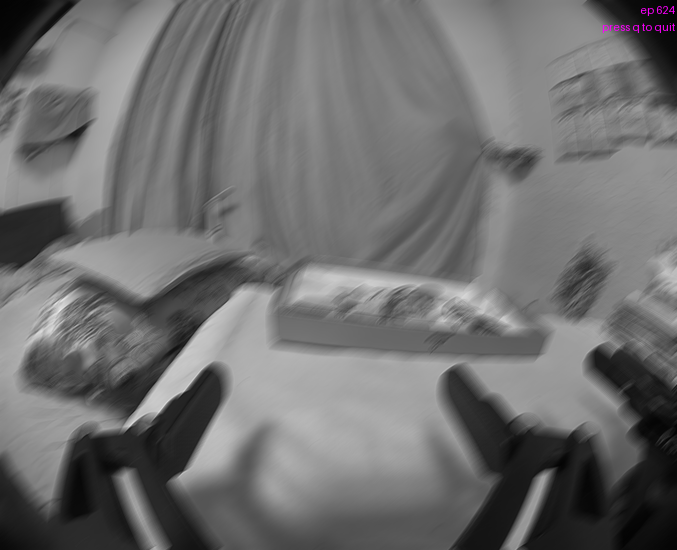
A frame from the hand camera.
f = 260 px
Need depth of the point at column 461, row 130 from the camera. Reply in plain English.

The depth is 112.7 centimetres.

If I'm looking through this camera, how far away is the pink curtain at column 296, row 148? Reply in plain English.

About 124.5 centimetres.

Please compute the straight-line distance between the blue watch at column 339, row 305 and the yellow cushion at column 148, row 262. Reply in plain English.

42.2 centimetres

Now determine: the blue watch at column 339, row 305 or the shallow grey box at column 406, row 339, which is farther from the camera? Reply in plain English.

The blue watch is farther.

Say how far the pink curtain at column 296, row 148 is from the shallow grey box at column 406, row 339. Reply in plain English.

Close to 133.5 centimetres.

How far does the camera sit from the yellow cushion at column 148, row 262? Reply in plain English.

The yellow cushion at column 148, row 262 sits about 44.1 centimetres away.

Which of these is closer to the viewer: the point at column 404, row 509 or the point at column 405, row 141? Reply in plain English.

That would be the point at column 404, row 509.

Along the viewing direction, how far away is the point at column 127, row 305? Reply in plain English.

It's about 41.8 centimetres away.

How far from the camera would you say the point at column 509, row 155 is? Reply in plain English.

Depth: 114.9 centimetres.

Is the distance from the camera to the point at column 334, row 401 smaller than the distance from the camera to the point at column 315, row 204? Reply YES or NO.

YES

